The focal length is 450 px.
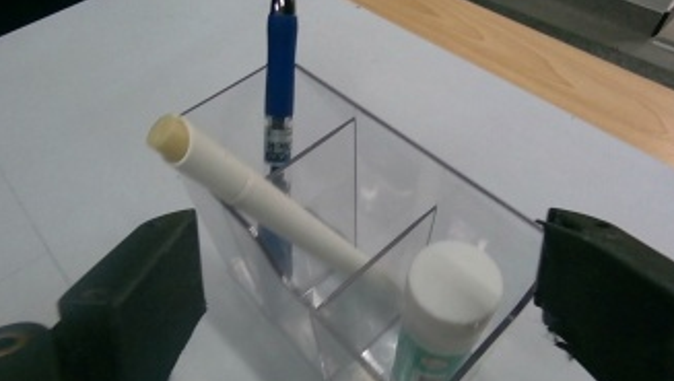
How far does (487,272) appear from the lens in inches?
4.91

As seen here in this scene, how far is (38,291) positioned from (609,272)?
26.5 centimetres

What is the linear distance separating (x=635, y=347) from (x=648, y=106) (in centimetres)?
32.6

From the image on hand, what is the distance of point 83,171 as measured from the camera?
0.29 meters

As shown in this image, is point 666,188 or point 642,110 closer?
point 666,188

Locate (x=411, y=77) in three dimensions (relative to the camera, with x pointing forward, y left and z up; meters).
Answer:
(0.332, -0.054, 0.083)

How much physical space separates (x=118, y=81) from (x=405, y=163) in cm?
27.7

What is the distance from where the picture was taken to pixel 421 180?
15.9 centimetres

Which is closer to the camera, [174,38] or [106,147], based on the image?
[106,147]

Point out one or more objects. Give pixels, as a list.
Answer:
- clear organizer [470,219]

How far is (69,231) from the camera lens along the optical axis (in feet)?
0.85

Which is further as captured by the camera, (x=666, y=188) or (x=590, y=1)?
(x=590, y=1)

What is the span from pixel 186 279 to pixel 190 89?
0.28m

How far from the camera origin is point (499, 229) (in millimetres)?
138

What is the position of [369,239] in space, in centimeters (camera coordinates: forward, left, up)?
(20.7, -1.5, -2.3)

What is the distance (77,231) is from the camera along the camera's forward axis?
10.19 inches

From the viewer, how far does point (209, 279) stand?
236 mm

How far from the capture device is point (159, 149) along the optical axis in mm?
115
